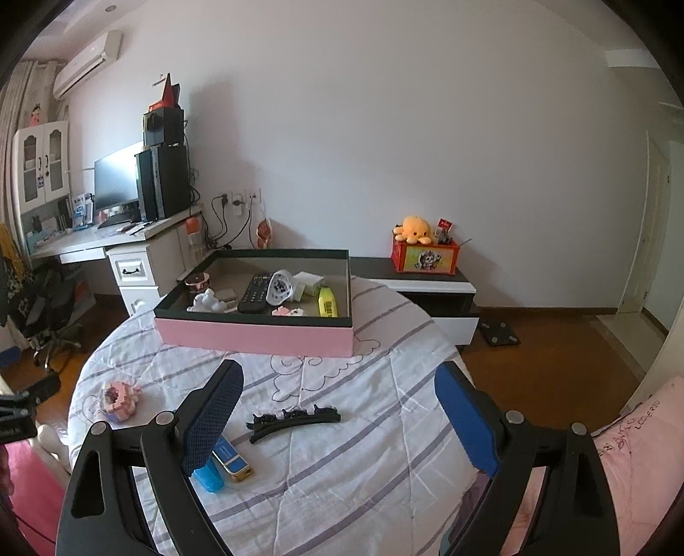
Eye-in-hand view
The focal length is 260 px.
Prompt: checking depth order, the orange plush or the yellow highlighter nearer the camera?
Options: the orange plush | the yellow highlighter
Response: the yellow highlighter

Prompt: I'd like to know the width of the orange plush.
Options: 0.32 m | 0.19 m | 0.54 m
Response: 0.19 m

Prompt: How far is the black remote from me, looking through this camera?
Options: 0.24 m | 0.39 m
Response: 0.39 m

